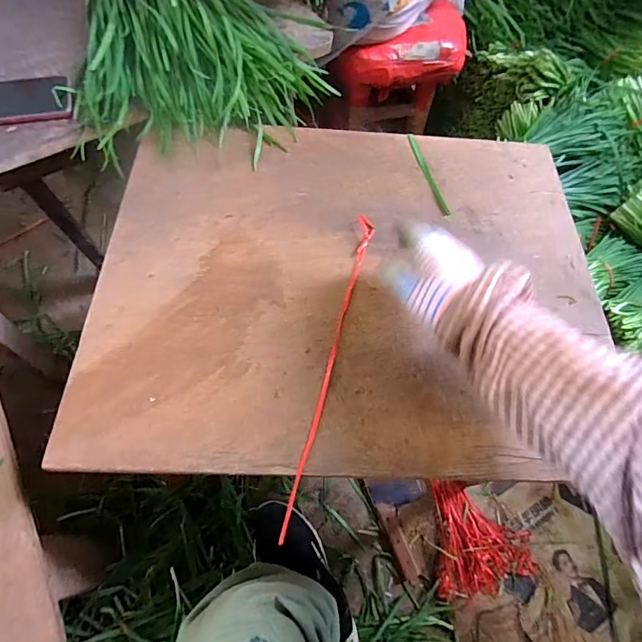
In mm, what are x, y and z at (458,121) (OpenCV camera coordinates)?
(370, -538, 1130)

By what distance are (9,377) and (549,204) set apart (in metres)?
0.835

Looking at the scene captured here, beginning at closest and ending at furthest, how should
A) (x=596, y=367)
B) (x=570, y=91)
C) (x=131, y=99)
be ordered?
(x=596, y=367)
(x=131, y=99)
(x=570, y=91)

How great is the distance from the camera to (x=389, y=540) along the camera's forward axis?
744 mm

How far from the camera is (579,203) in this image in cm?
86.9

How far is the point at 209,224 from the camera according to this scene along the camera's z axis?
518 millimetres

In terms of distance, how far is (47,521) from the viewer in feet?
2.250

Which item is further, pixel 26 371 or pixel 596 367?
pixel 26 371

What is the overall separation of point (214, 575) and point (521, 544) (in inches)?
21.44

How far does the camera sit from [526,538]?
2.516ft

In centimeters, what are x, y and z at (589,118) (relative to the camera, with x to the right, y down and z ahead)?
(57.1, -43.0, 89.1)

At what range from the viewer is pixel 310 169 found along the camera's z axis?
57.4cm

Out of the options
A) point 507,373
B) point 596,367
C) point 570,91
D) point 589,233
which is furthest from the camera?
point 570,91

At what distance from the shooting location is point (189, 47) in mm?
603

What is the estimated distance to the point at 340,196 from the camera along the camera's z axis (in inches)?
21.70

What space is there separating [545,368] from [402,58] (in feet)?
2.680

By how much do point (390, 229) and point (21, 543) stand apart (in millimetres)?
514

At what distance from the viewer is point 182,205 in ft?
1.736

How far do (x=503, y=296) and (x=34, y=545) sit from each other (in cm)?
48.9

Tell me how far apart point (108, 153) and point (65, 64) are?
0.204m

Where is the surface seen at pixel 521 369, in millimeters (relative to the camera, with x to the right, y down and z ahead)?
(153, 37, 320)
